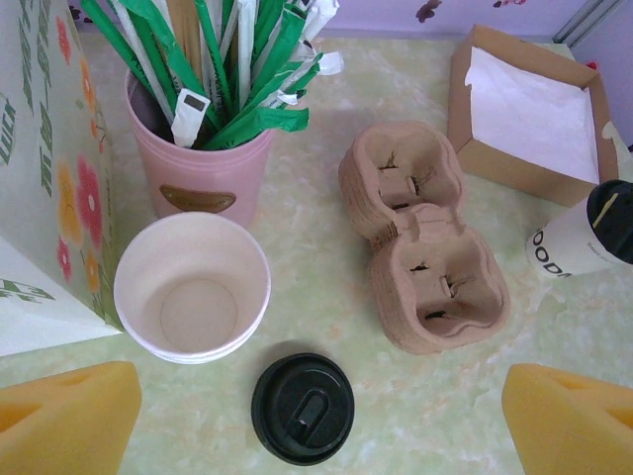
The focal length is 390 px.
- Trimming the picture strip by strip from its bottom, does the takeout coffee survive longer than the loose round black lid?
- yes
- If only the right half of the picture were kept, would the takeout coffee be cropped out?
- no
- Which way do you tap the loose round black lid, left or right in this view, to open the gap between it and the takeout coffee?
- left
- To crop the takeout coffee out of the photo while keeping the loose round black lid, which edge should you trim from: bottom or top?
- top
